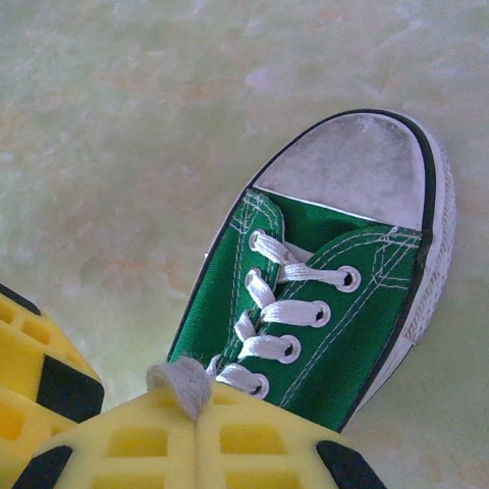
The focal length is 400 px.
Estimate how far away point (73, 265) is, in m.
0.25
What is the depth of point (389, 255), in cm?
13.7
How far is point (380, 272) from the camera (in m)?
0.14
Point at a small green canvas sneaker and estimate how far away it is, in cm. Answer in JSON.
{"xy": [318, 289], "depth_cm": 14.1}
